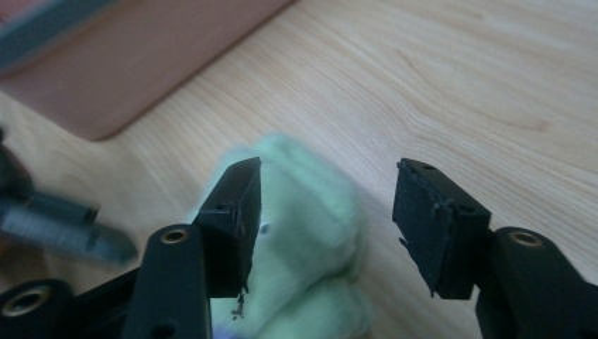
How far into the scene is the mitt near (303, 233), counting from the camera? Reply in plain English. Its depth is about 5.2 inches.
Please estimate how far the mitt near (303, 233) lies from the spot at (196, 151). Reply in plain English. Straight line: 4.1 inches.
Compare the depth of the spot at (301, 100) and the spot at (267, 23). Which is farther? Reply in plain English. Probably the spot at (267, 23).
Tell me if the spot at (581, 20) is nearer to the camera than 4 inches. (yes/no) No.
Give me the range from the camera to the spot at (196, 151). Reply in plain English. 7.8 inches.
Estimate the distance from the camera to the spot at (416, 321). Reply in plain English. It's about 5.1 inches away.
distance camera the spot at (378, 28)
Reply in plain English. About 8.7 inches.
